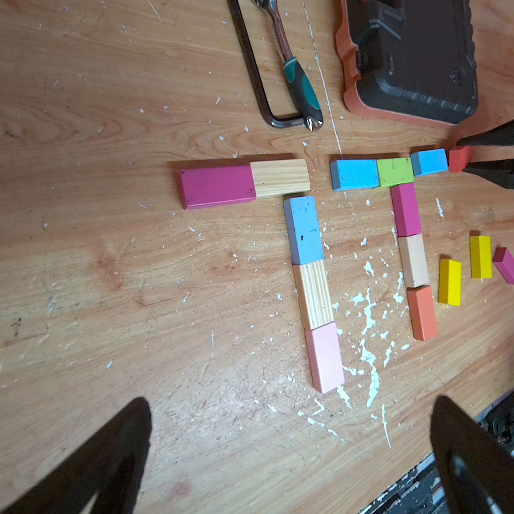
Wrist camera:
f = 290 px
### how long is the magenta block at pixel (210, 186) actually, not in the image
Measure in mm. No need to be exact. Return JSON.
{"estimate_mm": 60}

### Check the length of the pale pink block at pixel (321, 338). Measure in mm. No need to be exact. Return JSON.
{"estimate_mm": 61}

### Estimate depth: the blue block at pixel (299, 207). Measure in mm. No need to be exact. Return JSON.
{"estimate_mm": 276}

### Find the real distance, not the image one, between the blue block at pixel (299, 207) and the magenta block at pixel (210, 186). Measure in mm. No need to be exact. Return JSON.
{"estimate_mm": 85}

